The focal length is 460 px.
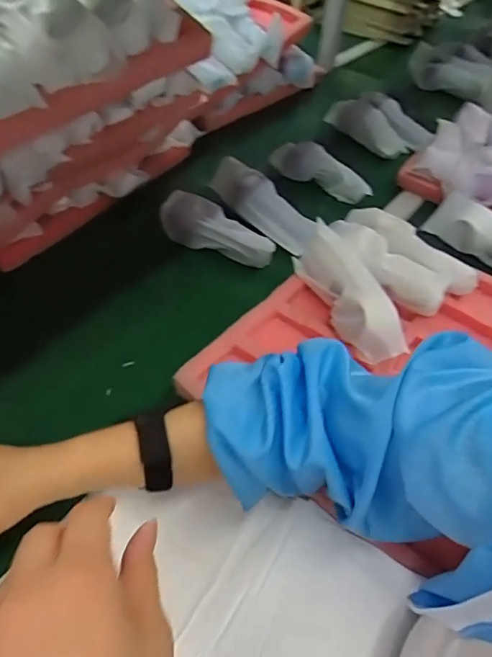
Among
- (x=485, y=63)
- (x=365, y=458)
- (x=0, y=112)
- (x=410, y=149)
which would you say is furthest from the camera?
(x=485, y=63)

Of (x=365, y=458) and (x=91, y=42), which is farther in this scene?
(x=91, y=42)

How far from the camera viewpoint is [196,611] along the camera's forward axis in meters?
0.364

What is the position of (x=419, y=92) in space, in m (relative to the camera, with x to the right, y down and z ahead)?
(0.458, -0.622, 1.212)

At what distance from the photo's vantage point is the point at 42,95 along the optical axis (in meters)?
0.522

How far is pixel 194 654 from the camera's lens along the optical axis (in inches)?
13.76

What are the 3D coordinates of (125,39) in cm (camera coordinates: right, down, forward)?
(-14.8, -35.5, 56.6)

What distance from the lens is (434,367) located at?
326mm

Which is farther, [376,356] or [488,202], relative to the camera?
[488,202]

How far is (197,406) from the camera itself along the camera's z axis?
37.6 cm

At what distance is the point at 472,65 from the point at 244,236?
1044 mm

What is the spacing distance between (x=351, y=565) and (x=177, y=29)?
66.4 centimetres

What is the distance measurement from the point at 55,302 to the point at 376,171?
616 mm

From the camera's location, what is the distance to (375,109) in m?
0.959

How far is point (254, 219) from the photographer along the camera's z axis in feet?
2.312

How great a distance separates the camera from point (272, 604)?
0.384 metres

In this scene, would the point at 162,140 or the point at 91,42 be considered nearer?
the point at 91,42

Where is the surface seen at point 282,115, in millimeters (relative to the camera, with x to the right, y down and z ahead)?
(87, -511, 1106)

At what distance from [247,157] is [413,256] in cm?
57.4

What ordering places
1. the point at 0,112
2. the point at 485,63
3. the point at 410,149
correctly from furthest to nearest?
the point at 485,63 → the point at 410,149 → the point at 0,112

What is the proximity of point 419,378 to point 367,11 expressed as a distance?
5.127 ft

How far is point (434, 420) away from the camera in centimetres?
29.4

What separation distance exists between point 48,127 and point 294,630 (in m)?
0.585
